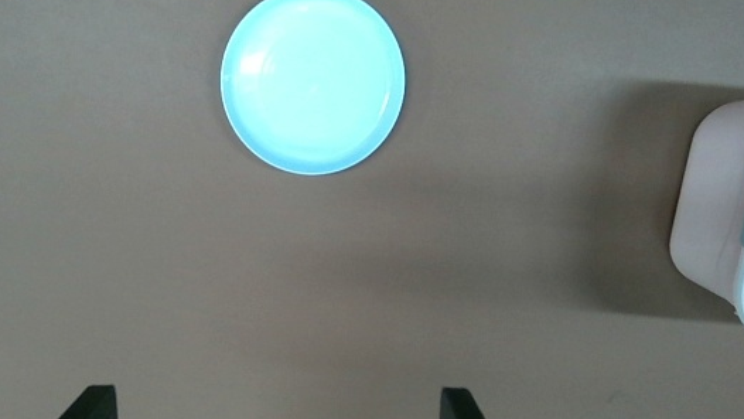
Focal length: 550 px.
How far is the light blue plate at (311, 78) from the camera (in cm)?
55.0
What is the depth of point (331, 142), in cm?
57.3
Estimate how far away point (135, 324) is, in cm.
61.4
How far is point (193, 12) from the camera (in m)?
0.552
